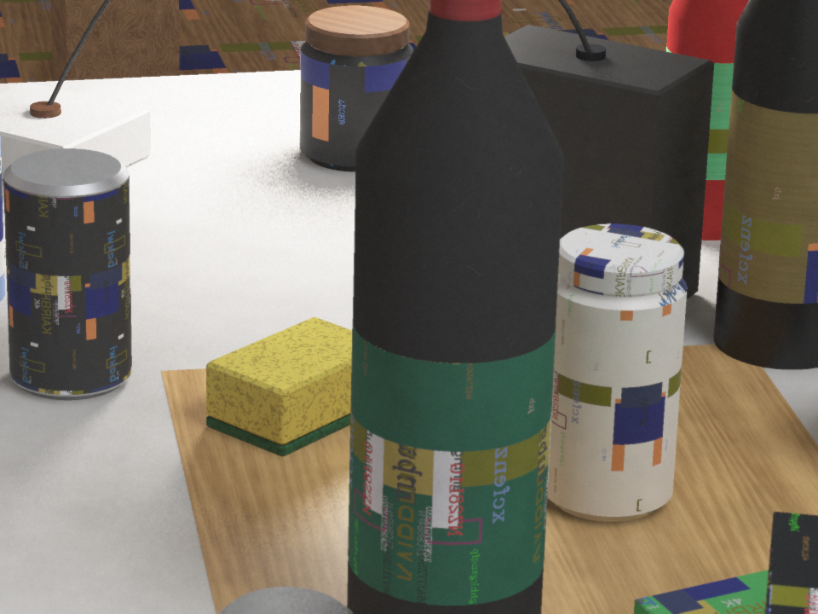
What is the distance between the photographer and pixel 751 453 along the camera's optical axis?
4.777ft

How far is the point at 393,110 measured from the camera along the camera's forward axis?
1.159m

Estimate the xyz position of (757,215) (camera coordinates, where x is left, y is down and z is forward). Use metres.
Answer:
(-0.190, -0.050, 1.529)

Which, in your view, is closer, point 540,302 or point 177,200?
point 540,302

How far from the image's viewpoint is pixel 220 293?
163.7cm

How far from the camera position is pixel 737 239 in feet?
5.065

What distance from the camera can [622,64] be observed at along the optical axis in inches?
62.48

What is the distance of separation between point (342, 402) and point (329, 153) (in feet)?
1.294

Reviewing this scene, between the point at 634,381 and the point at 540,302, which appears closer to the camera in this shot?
the point at 540,302

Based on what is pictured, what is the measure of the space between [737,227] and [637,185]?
0.064 m

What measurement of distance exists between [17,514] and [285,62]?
345.4 cm

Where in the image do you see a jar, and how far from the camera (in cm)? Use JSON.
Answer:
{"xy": [616, 372], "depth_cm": 134.2}

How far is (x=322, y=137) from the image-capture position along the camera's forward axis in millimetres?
1825

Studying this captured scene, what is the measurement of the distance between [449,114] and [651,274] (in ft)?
0.717

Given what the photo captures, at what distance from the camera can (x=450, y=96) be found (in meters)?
1.144

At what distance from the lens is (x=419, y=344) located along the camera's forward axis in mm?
1170

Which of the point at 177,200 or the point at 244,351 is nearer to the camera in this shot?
the point at 244,351

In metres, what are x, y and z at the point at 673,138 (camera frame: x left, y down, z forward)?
(-0.149, -0.095, 1.573)
